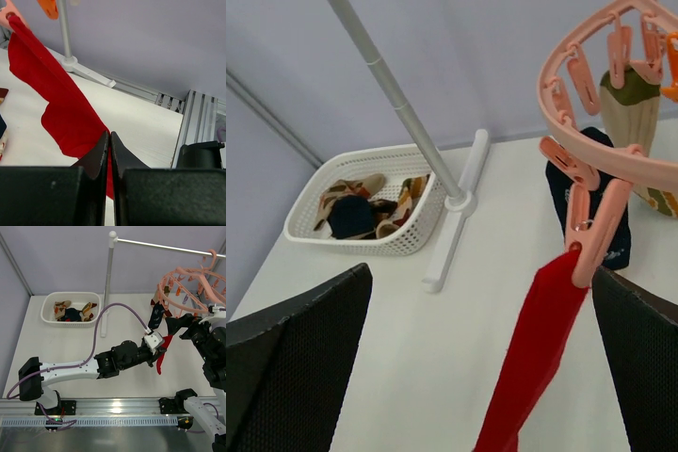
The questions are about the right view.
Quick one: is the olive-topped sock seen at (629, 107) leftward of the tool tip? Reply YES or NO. NO
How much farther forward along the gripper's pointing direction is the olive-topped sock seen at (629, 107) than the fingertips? 26.1 cm
